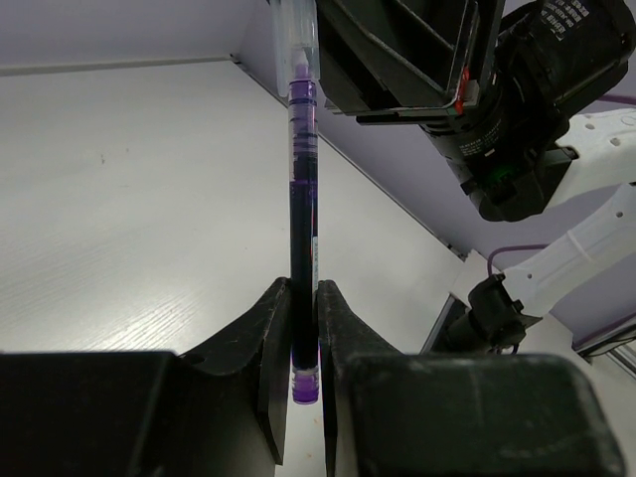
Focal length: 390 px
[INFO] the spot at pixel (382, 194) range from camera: 33 inches.
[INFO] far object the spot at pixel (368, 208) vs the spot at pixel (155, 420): The spot at pixel (368, 208).
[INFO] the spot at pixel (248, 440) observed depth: 3 inches.
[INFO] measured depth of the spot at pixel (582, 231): 17 inches.
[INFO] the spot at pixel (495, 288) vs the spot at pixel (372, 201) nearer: The spot at pixel (495, 288).
